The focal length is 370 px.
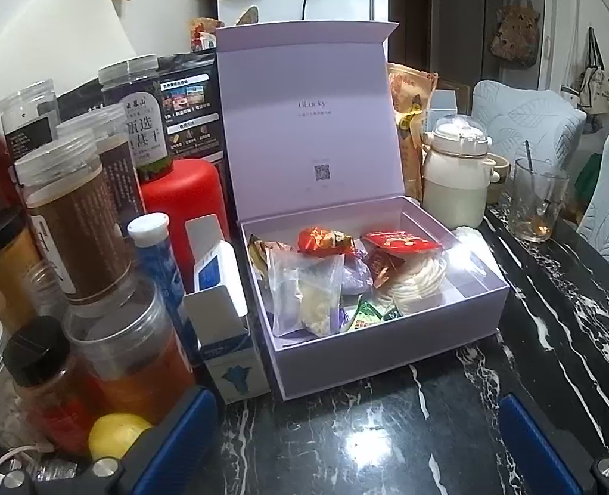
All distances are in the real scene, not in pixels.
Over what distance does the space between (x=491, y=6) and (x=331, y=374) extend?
3.34 m

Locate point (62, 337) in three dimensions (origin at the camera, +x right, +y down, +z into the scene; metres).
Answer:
(-0.181, 0.059, 0.221)

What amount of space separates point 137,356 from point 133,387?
0.03 metres

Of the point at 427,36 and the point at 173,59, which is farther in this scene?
the point at 427,36

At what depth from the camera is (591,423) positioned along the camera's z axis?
0.21 m

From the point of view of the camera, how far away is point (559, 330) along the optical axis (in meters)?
0.32

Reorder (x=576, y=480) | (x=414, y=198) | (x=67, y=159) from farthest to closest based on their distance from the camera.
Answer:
(x=414, y=198)
(x=67, y=159)
(x=576, y=480)

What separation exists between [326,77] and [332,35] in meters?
0.06

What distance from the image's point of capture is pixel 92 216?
0.20 meters

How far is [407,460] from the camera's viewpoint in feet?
0.74

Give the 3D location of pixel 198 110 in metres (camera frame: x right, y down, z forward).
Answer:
(-0.131, -0.165, 0.408)

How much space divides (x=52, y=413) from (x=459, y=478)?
308mm

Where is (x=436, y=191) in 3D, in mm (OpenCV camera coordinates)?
(179, -79, 476)

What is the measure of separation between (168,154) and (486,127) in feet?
2.80

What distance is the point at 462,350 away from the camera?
0.31 meters

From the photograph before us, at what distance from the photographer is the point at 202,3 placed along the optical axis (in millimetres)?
1002

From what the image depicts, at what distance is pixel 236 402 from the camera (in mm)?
288

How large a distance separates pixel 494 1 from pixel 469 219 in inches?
119.00

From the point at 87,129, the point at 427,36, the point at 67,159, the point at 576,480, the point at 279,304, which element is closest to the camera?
the point at 576,480

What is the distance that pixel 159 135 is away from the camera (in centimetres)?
31.3

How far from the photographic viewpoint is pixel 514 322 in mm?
335

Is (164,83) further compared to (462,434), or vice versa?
(164,83)

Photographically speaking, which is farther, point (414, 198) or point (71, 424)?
point (414, 198)
